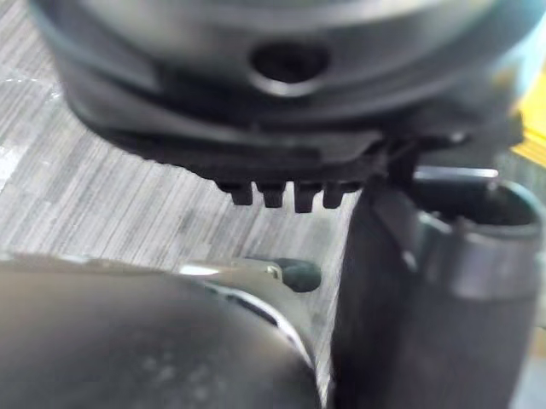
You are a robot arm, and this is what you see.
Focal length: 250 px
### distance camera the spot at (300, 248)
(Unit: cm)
59.8 cm.

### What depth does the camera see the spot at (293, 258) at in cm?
59.5 cm.

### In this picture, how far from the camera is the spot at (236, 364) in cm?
6.5 cm.

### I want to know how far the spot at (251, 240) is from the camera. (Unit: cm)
59.2 cm.

